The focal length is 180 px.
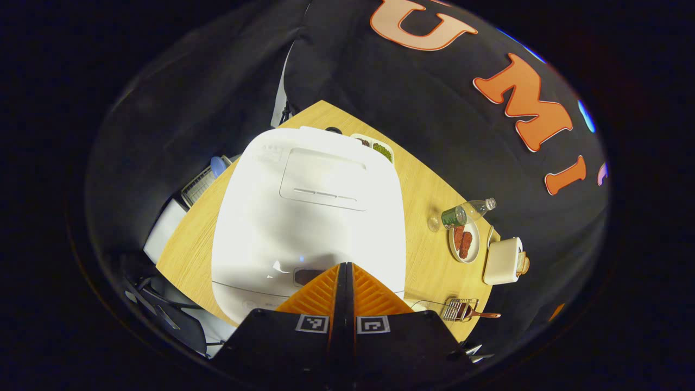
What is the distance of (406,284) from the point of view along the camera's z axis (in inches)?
14.85

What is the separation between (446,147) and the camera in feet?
1.837

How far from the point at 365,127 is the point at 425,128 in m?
0.228

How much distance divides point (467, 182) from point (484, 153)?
0.605ft

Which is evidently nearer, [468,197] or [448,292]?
[448,292]

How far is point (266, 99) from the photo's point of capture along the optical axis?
2.441 feet

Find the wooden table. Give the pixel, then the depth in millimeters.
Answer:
(423, 190), 546 millimeters

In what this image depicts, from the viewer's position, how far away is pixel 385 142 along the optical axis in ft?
1.913

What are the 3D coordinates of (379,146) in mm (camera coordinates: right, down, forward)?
(105, -187, 536)

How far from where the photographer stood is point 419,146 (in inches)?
24.76

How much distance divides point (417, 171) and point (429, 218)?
195mm

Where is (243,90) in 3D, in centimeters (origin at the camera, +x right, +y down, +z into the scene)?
(-46.7, -54.5, 53.5)

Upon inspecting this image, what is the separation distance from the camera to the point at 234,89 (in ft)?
1.563

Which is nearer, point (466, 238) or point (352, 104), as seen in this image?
point (466, 238)

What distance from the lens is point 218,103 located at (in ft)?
1.519

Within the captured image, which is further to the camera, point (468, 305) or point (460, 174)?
point (460, 174)

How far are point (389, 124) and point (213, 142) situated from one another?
35.02 inches

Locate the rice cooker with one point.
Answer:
(309, 212)

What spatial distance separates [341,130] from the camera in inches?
20.58
